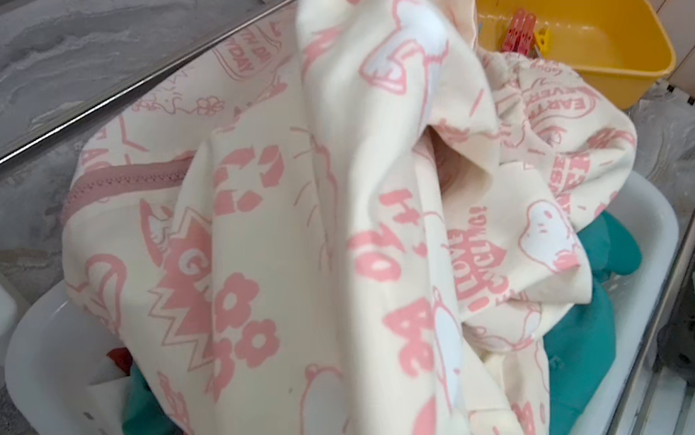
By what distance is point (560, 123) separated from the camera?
0.267 metres

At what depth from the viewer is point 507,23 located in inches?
22.07

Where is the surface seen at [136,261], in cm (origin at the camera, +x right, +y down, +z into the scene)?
(-8.1, 1.6, 20.2)

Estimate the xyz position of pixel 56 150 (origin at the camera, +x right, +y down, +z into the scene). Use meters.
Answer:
(-0.231, -0.051, 0.425)

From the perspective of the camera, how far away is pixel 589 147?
0.257 metres

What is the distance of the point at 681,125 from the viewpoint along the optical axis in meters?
0.505

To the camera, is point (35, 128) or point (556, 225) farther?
point (35, 128)

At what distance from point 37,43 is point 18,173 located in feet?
0.451

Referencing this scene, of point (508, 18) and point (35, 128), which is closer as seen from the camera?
point (35, 128)

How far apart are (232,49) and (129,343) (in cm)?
16.4

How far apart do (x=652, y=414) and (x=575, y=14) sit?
44.2cm

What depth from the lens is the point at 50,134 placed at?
0.430 meters

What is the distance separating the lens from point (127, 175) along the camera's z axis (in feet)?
0.751

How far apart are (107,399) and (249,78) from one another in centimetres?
17.1

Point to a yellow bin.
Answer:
(613, 27)

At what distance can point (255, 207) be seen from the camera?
169mm

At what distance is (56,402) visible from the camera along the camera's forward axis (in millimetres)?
239

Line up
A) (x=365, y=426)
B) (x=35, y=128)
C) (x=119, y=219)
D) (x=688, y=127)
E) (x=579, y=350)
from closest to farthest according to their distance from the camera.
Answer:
(x=365, y=426), (x=119, y=219), (x=579, y=350), (x=35, y=128), (x=688, y=127)
